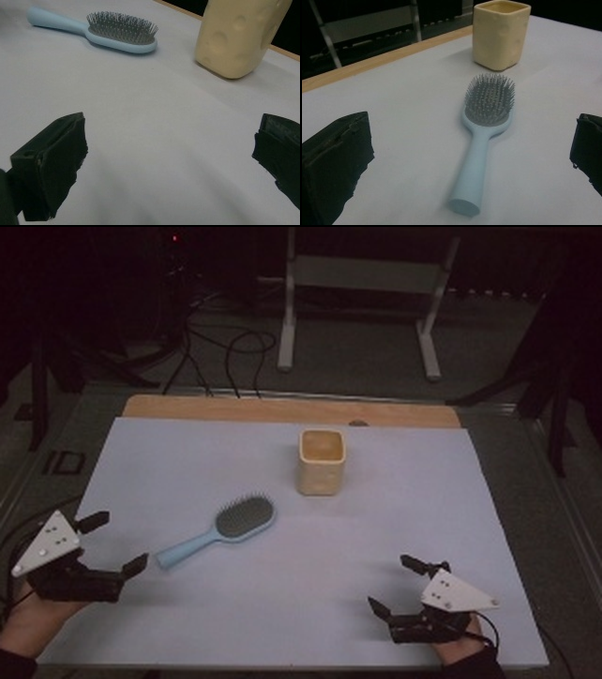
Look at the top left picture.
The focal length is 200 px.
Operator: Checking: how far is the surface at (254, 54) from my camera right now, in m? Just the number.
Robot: 0.268
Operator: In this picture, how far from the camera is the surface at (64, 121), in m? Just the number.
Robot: 0.079
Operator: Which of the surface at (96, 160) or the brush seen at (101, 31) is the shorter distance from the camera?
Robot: surface at (96, 160)
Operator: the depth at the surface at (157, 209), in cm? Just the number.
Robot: 14.5
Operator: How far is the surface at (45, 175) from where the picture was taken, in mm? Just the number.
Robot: 61
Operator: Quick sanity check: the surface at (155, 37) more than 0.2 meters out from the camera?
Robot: Yes
